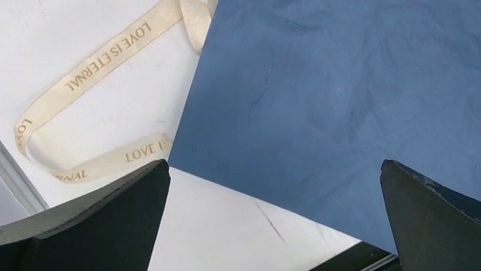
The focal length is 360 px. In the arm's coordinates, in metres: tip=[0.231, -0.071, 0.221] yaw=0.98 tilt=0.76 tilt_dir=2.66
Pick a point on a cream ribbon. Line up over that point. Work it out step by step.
Cream ribbon: at (178, 6)
Spot straight below the gripper: (295, 128)
Offset right in the picture: about -0.112 m
Offset up in the picture: about 0.119 m
Picture right, in the arm's axes = (cos(yaw), sin(yaw)) = (cos(0.98), sin(0.98)) = (0.557, 0.830)
Picture up, in the arm's axes = (-sin(yaw), cos(yaw)) = (-0.830, 0.557)
Move = offset right * picture right + offset up * picture up = -0.112 * (0.557, 0.830) + 0.119 * (-0.830, 0.557) = (-0.161, -0.027) m
Goal = tip + move = (0.231, -0.071) + (-0.161, -0.027) = (0.070, -0.098) m
Length of the move = sqrt((-0.161)^2 + (-0.027)^2) = 0.163 m
Already lined up (within 0.02 m)? 0.163 >= 0.02, so no
